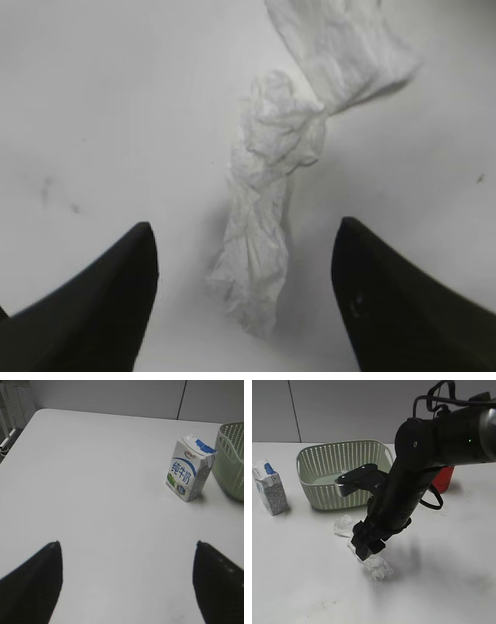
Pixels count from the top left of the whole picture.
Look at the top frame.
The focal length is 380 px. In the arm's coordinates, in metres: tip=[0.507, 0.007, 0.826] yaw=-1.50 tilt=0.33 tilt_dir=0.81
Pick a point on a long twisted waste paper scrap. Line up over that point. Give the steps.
Long twisted waste paper scrap: at (267, 209)
Going straight down, the gripper lands at: (264, 218)
Error right in the image ≈ 0.001 m
Error up in the image ≈ 0.003 m
Image right, in the arm's axes = (cos(yaw), sin(yaw)) = (cos(-1.50), sin(-1.50)) = (0.071, -0.997)
Image up, in the arm's axes = (-sin(yaw), cos(yaw)) = (0.997, 0.071)
Move = error right * image right + error up * image up = 0.001 * (0.071, -0.997) + 0.003 * (0.997, 0.071) = (0.003, -0.001) m
Goal = tip + move = (0.507, 0.007) + (0.003, -0.001) = (0.510, 0.006) m
Distance to move = sqrt(0.003^2 + (-0.001)^2) = 0.003 m
Lined up already (within 0.02 m)? 0.003 < 0.02, so yes
